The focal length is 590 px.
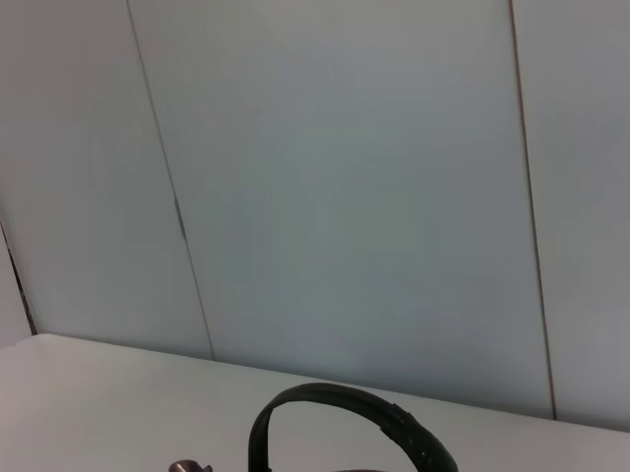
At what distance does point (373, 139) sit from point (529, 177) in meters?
0.136

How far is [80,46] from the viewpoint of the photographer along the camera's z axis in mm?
693

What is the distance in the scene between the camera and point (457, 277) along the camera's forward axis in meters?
0.521

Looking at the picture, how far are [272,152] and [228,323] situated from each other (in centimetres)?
22.3

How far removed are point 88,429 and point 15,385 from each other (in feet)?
0.679

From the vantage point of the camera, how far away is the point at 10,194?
866 mm

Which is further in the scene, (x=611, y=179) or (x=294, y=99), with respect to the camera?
(x=294, y=99)

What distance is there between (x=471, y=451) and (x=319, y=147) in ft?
0.960

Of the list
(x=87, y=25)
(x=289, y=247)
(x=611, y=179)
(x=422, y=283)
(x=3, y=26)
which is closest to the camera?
(x=611, y=179)

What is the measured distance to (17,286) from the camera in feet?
3.000

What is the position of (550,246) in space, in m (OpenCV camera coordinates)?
(0.179, 0.007, 0.469)

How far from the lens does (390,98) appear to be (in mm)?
503

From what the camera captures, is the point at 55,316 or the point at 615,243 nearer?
the point at 615,243

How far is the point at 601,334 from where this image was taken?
0.469 metres

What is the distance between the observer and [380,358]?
59.4 centimetres

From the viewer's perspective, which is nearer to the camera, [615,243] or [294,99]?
[615,243]

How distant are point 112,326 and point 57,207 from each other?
7.02 inches

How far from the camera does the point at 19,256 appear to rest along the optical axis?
0.903m

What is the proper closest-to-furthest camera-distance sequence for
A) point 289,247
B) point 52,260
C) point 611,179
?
point 611,179 → point 289,247 → point 52,260

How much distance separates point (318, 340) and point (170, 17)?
36.5 cm

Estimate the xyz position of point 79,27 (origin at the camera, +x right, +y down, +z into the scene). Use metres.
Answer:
(-0.275, -0.240, 0.684)

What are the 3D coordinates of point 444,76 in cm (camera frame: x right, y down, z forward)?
(9.7, -12.8, 47.3)

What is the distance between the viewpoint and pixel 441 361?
556mm
